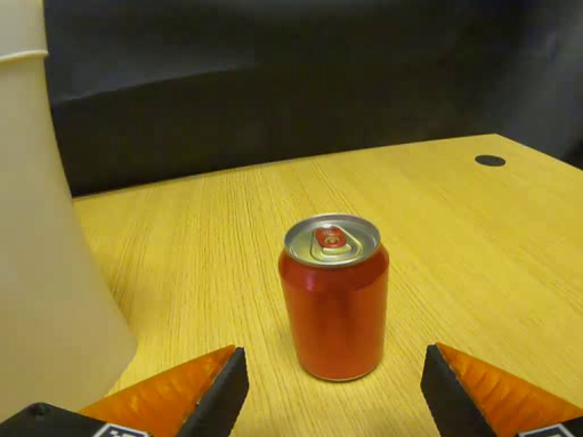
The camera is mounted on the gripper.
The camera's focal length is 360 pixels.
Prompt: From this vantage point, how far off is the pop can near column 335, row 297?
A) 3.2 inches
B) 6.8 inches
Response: B

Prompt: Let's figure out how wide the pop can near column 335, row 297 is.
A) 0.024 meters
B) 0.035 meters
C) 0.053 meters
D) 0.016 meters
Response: C

